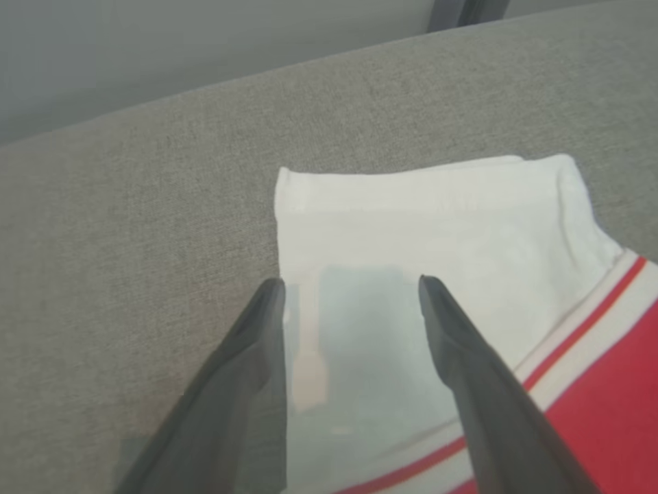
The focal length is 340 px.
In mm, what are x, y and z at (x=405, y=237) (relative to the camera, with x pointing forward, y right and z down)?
(128, 29, -4)

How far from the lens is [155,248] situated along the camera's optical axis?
13.1cm

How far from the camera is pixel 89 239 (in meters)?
0.134

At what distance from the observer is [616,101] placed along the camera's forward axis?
5.74 inches

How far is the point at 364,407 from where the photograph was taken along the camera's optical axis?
0.349ft

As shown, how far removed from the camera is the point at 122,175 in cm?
14.3

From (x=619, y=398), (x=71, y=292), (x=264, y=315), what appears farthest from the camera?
(x=71, y=292)

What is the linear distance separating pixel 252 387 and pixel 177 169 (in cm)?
10.1

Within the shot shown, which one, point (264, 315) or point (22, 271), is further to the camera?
point (22, 271)

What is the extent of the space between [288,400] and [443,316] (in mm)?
60

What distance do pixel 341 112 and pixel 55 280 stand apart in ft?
0.420

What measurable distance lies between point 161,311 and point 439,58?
16.2cm

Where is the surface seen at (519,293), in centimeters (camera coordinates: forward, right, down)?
(11.9, 7.1, 1.7)

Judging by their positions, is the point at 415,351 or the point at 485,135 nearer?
the point at 415,351

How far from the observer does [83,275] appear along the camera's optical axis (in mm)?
129

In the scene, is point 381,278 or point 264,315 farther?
point 381,278

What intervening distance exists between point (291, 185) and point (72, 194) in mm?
88

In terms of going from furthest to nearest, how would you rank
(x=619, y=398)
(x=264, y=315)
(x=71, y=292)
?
(x=71, y=292), (x=619, y=398), (x=264, y=315)

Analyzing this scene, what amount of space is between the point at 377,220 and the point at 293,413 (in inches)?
2.92

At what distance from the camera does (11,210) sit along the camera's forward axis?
0.141 metres

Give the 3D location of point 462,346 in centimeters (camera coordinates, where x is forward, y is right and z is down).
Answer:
(7.3, 3.0, 2.2)

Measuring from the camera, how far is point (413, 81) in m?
0.153

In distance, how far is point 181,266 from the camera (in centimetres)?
12.8
